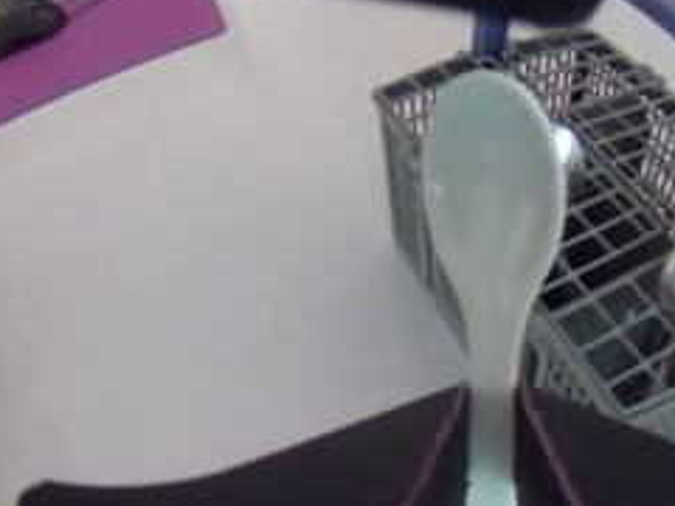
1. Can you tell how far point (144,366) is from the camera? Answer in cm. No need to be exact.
39 cm
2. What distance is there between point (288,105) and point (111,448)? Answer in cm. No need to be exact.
31 cm
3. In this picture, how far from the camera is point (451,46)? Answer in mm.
561 mm
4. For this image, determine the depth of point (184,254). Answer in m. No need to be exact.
0.44 m
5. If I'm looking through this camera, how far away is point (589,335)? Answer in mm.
230 mm
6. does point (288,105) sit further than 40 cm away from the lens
Yes
